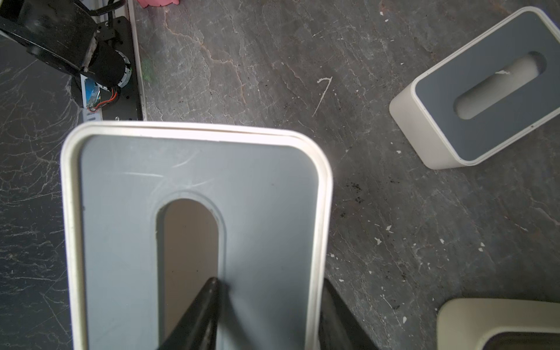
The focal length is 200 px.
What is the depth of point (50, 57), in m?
0.26
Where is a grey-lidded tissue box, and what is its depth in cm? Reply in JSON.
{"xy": [197, 181], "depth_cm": 8.3}
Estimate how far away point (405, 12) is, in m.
0.31
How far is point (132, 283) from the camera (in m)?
0.09
